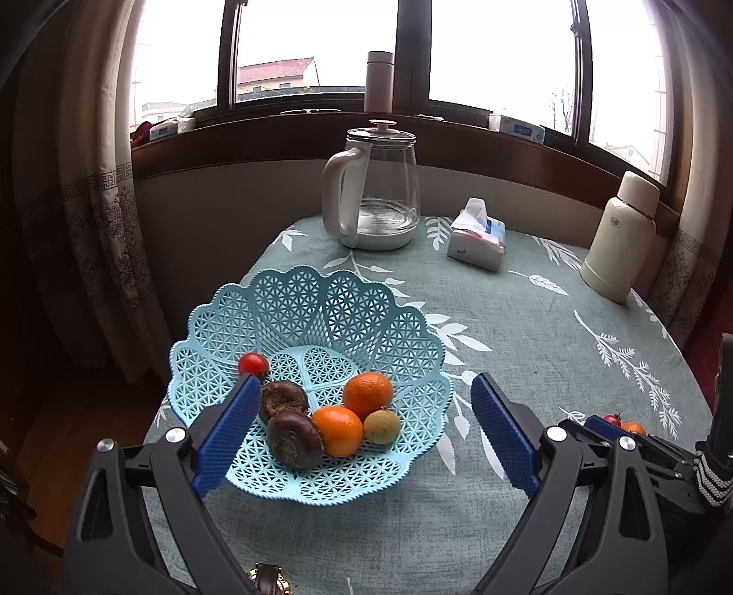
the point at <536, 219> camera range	62.2 centimetres.
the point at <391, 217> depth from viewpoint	45.1 centimetres.
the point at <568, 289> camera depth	39.4 centimetres.
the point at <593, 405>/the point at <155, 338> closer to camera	The point at <593, 405>.
